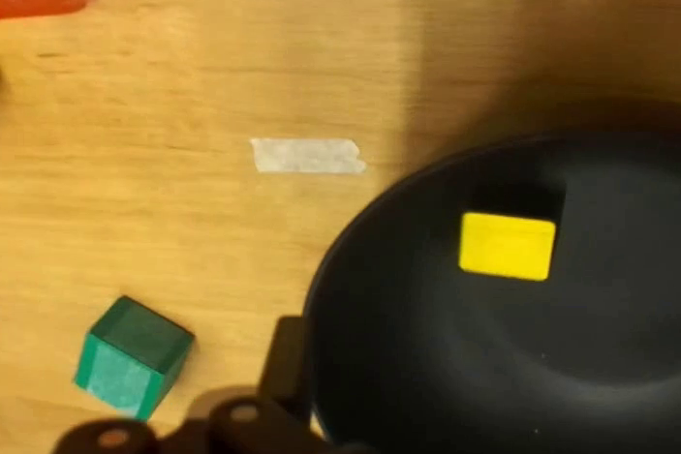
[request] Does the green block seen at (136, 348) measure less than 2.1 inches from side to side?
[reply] yes
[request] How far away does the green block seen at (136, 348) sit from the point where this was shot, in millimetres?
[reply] 301 millimetres
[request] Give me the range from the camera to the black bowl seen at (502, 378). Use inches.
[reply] 10.8 inches
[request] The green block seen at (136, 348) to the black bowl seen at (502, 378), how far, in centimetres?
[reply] 15.4 centimetres
